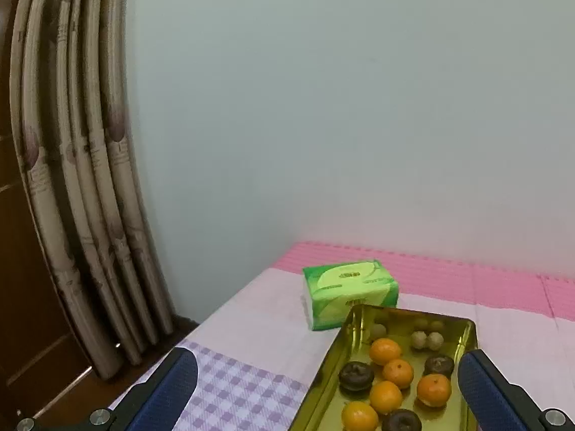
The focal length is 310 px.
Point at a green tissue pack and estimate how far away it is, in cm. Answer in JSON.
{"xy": [335, 287], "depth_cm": 45.2}
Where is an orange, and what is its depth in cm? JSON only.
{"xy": [360, 419], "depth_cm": 28.5}
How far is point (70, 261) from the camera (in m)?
0.758
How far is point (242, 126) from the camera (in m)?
0.701
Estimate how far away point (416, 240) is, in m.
0.652
